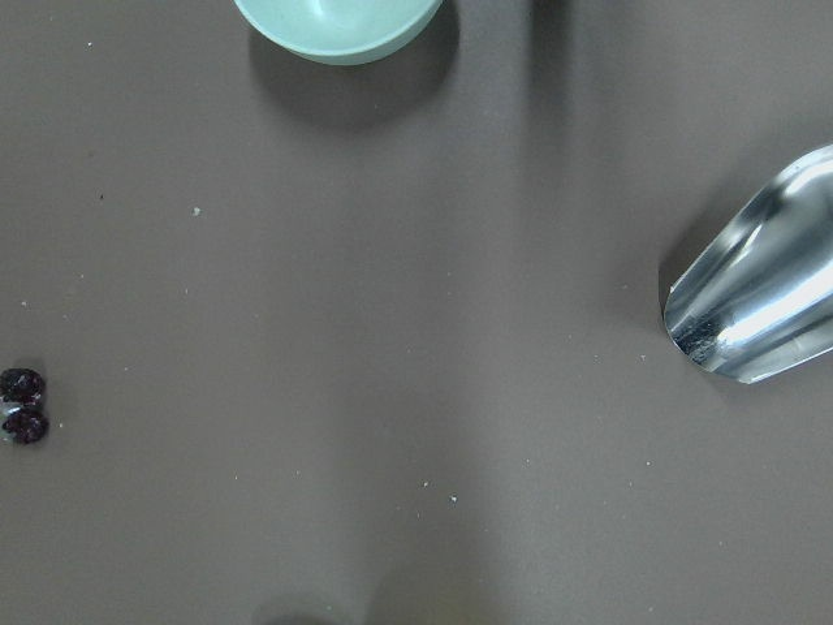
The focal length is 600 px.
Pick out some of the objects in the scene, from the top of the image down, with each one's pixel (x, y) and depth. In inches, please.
light green bowl: [328, 31], 14.6 in
metal scoop: [756, 305], 12.9 in
dark dried berry: [22, 386], 15.5 in
dark dried berry: [26, 425], 15.6 in

